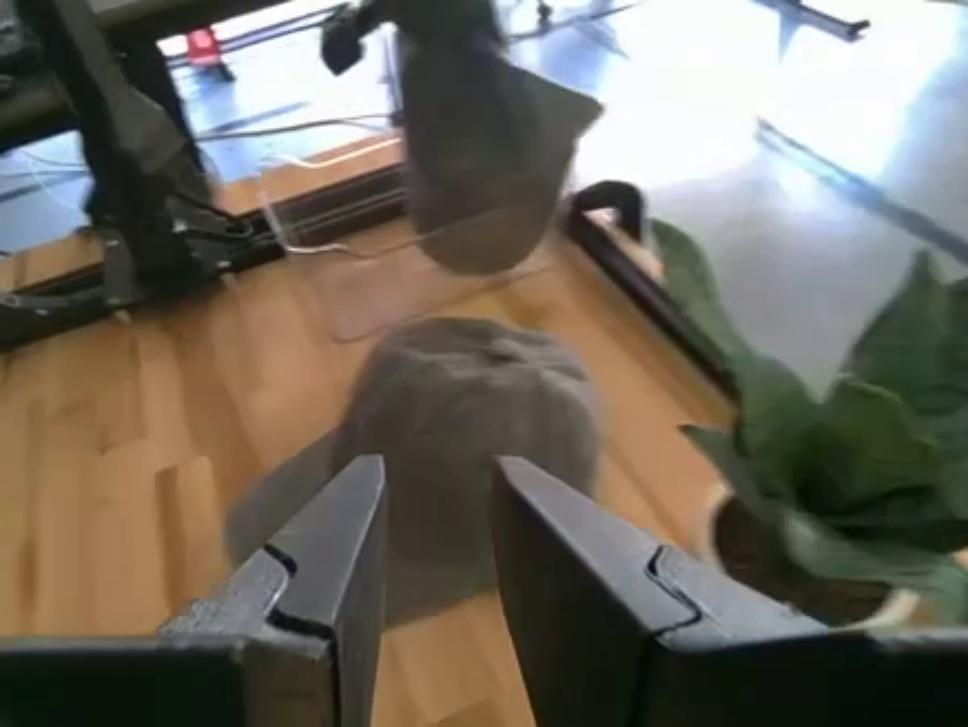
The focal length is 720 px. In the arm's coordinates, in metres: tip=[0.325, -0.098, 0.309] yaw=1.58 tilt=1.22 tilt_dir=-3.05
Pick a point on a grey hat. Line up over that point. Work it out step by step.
Grey hat: pixel (472, 391)
Going straight down, the gripper lands: below the picture
Error right in the picture ≈ -0.001 m
Error up in the picture ≈ 0.233 m
Picture right, in the arm's axes = (cos(yaw), sin(yaw)) = (cos(1.58), sin(1.58)) = (-0.009, 1.000)
Picture up, in the arm's axes = (-sin(yaw), cos(yaw)) = (-1.000, -0.009)
Move = error right × picture right + error up × picture up = -0.001 × (-0.009, 1.000) + 0.233 × (-1.000, -0.009) = (-0.233, -0.003) m
Target = tip + move = (0.325, -0.098) + (-0.233, -0.003) = (0.092, -0.101) m
Distance to move = √((-0.233)² + (-0.003)²) = 0.233 m
Lined up to begin with (within 0.02 m)? 0.233 ≥ 0.02, so no
